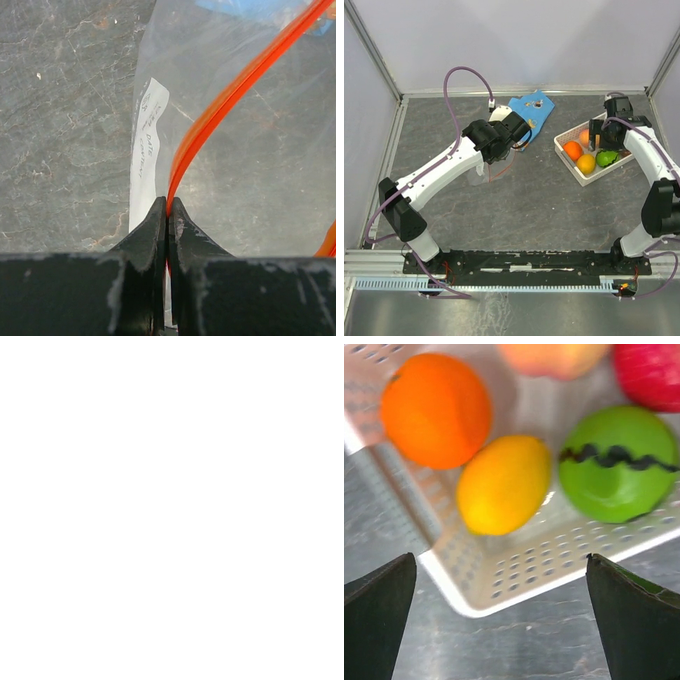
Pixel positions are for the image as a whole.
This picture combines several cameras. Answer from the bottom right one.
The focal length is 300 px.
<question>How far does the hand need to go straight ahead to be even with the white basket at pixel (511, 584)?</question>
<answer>3 centimeters</answer>
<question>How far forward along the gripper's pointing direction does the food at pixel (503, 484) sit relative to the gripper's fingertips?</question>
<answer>8 centimeters</answer>
